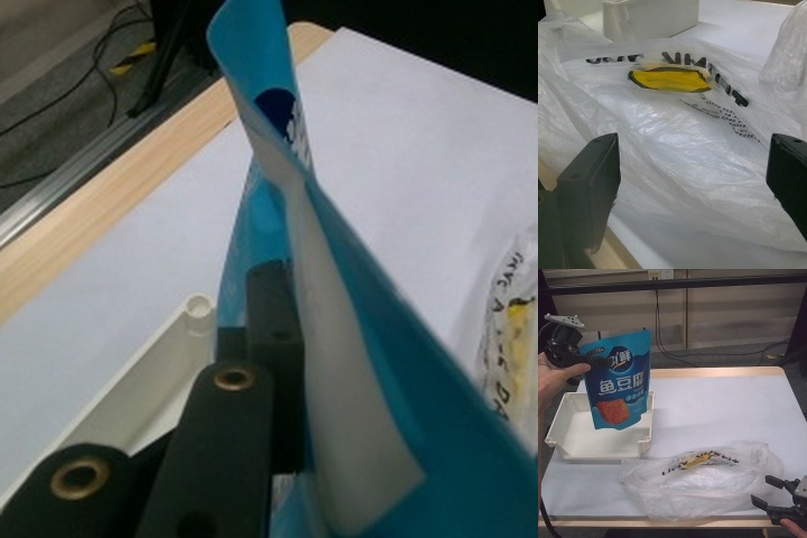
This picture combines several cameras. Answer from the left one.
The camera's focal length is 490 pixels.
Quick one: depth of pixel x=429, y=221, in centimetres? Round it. 49 centimetres
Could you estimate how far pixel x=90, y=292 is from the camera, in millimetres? 416 millimetres
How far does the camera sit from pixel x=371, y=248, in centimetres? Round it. 47 centimetres
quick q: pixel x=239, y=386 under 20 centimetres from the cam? Yes
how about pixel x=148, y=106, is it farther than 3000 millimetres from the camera No
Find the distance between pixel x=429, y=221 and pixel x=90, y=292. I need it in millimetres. 329 millimetres
